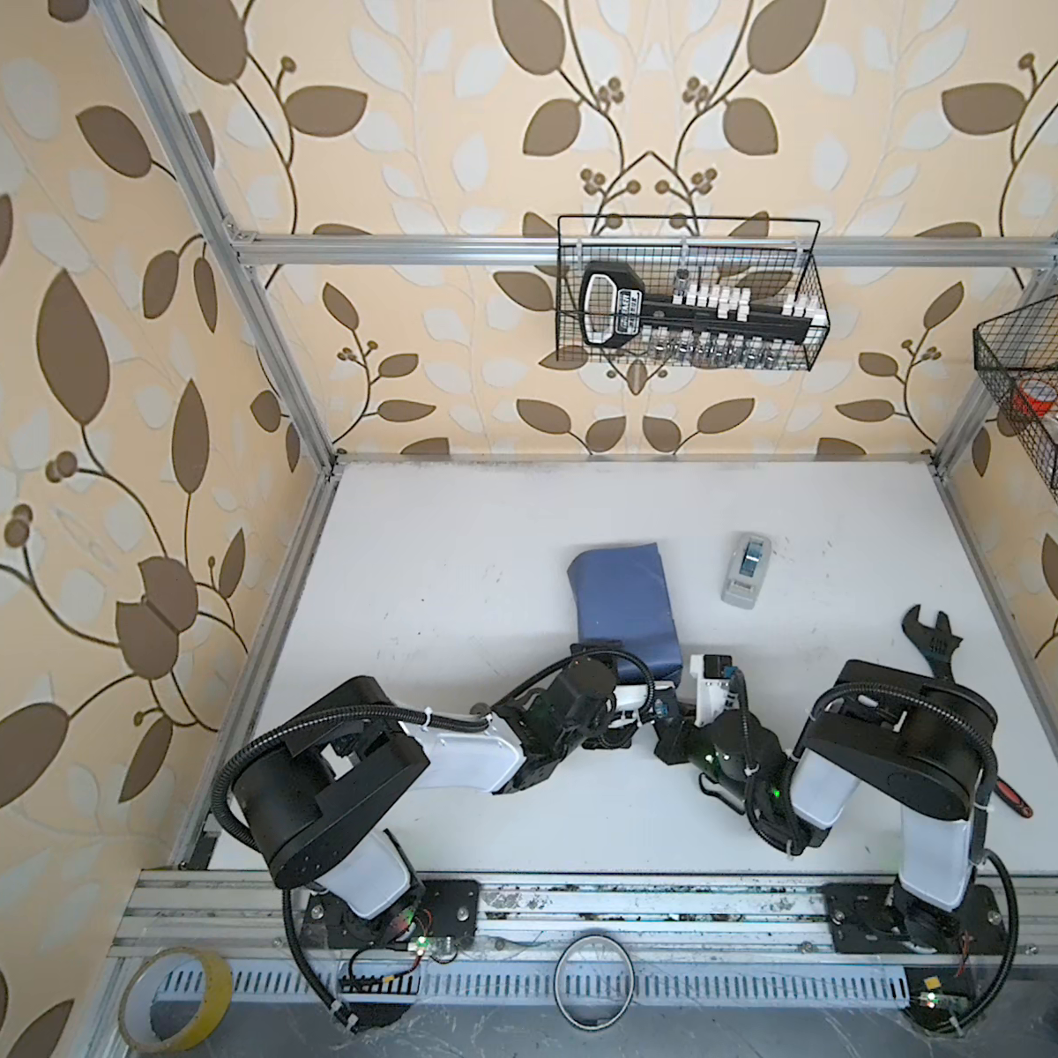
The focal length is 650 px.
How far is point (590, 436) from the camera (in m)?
1.235
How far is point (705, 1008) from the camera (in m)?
0.702
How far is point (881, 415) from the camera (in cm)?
118.2
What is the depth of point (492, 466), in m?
1.223
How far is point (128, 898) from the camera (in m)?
0.772
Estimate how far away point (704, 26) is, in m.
0.744
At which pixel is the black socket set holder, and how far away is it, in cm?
(616, 311), 85.9 cm
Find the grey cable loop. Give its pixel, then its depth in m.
(629, 1002), 0.702 m
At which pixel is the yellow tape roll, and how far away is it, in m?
(218, 999), 0.714 m
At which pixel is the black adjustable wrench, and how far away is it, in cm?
(936, 644), 96.7 cm
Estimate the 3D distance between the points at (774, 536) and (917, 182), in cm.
54.8
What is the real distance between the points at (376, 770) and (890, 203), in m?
0.942
